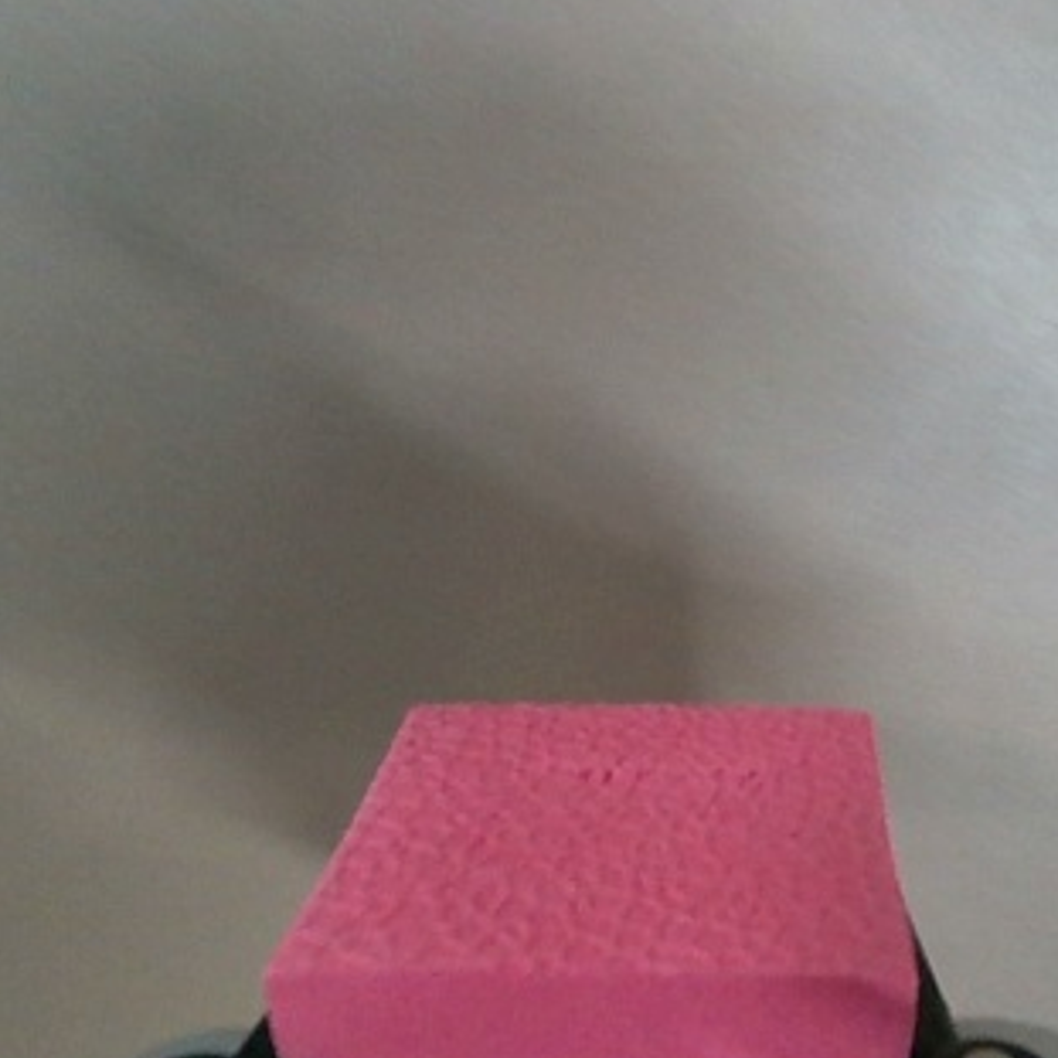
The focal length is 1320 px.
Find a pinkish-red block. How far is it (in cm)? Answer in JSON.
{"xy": [593, 967], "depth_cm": 10.9}
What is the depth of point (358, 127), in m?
0.203
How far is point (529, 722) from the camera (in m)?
0.154
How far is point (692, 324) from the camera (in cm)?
20.8
